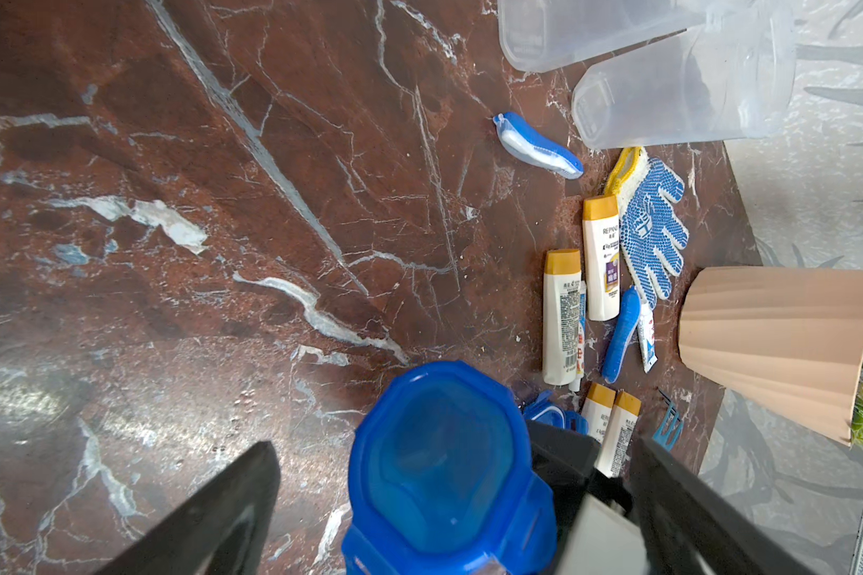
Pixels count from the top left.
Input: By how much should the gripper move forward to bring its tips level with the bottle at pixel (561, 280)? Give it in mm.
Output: about 212 mm
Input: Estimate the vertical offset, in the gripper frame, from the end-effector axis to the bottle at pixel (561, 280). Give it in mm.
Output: down by 72 mm
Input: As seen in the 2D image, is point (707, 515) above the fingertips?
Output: nope
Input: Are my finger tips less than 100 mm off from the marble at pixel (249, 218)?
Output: nope
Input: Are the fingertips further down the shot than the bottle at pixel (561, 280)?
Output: yep
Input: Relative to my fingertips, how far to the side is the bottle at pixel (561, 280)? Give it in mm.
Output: right by 99 mm
